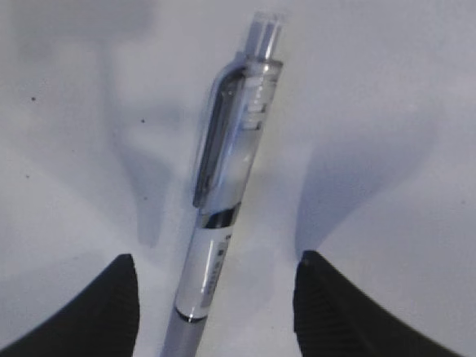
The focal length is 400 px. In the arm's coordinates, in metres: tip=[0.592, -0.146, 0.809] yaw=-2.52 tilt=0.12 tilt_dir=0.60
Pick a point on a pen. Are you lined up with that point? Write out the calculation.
Pen: at (227, 196)
Where the gripper would land: (214, 256)
Offset right in the image ≈ 0.003 m
Offset up in the image ≈ 0.020 m
Image right, in the arm's axes = (cos(yaw), sin(yaw)) = (cos(-2.52), sin(-2.52)) = (-0.813, -0.582)
Image up, in the arm's axes = (-sin(yaw), cos(yaw)) = (0.582, -0.813)
Move = offset right * image right + offset up * image up = 0.003 * (-0.813, -0.582) + 0.020 * (0.582, -0.813) = (0.009, -0.018) m
New position = tip + move = (0.592, -0.146) + (0.009, -0.018) = (0.601, -0.164) m
Distance to move = sqrt(0.009^2 + (-0.018)^2) = 0.02012 m
Lined up (within 0.02 m)? 0.02012 >= 0.02, so no
